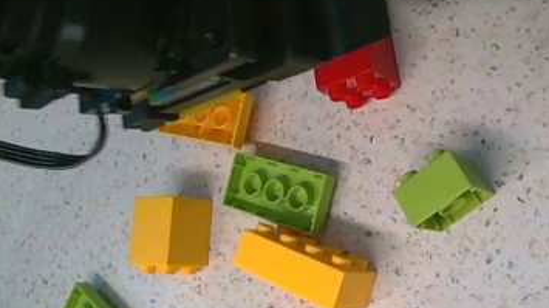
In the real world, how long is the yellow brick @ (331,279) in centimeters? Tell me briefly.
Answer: At its longest, the yellow brick @ (331,279) measures roughly 7 centimeters.
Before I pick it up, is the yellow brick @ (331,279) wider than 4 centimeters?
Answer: No.
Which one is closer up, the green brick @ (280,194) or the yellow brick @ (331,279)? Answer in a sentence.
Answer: Of the yellow brick @ (331,279) and the green brick @ (280,194), the one nearer the lens is the yellow brick.
